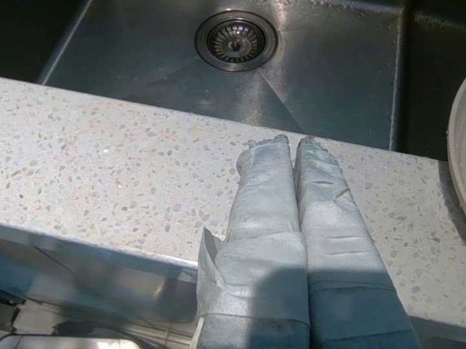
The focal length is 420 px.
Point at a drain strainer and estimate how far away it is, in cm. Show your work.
Position in the image: (235, 34)
Edges: (195, 40), (276, 40)
Size in pixels = 276 - 195 = 81 px
True size ~ 11.4 cm
Depth = focal length * true size / size in pixels = 420 * 11.4 / 81 = 59.1 cm
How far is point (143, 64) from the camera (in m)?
0.567
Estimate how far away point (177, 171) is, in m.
0.257
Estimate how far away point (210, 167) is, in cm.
25.8
